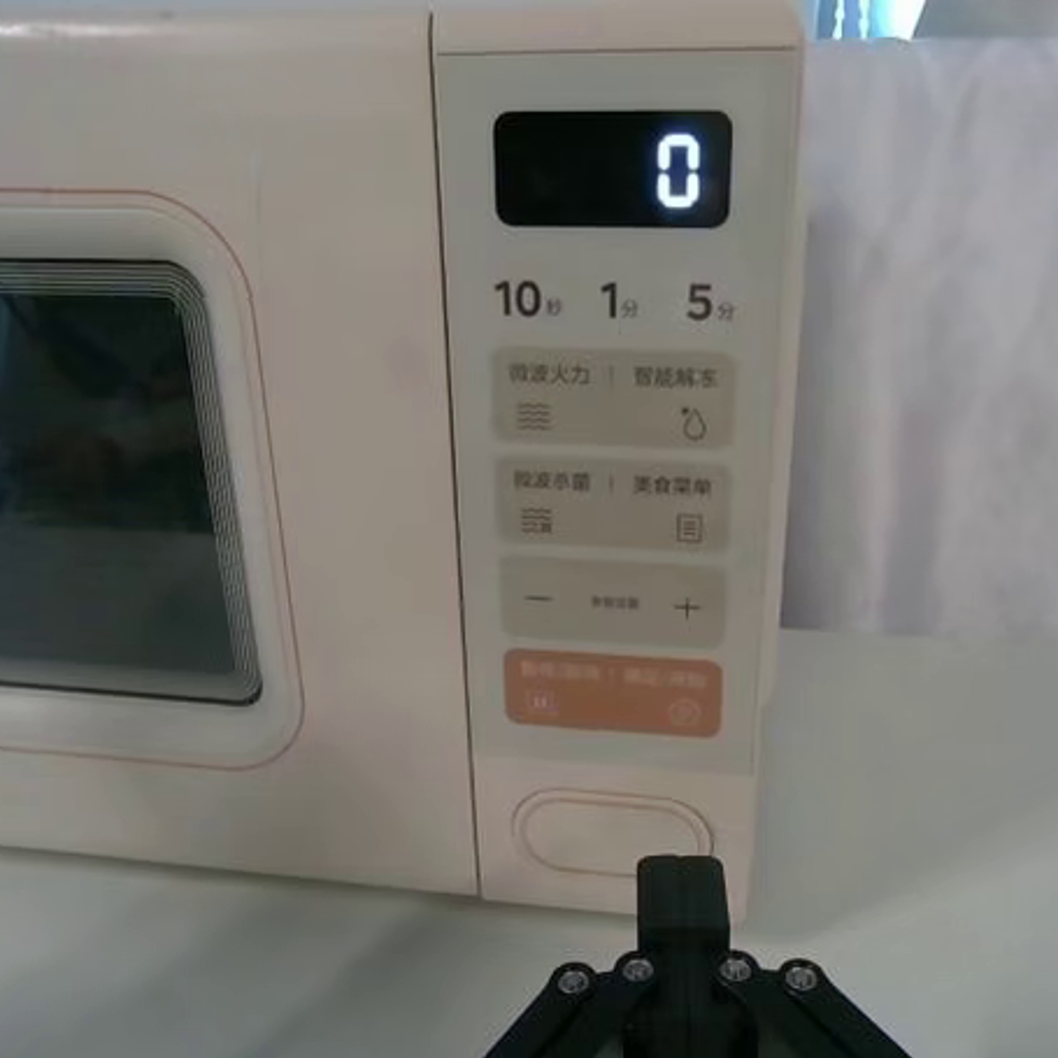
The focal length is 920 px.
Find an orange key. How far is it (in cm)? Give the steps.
Pixel: (610, 696)
Endpoints: (506, 685), (721, 700)
Size in the image = √((721 - 506)² + (700 - 685)²) = 216 px
True size ≈ 5.9 cm
Distance = focal length × true size / size in the image = 920 × 5.9 / 216 = 25.1 cm
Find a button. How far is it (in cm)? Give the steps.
Pixel: (610, 833)
Endpoints: (514, 828), (709, 843)
Size in the image = √((709 - 514)² + (843 - 828)²) = 196 px
True size ≈ 5.8 cm
Distance = focal length × true size / size in the image = 920 × 5.8 / 196 = 27.2 cm
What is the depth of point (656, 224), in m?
0.21
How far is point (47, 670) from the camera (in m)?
0.28
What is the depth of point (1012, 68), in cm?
47.5
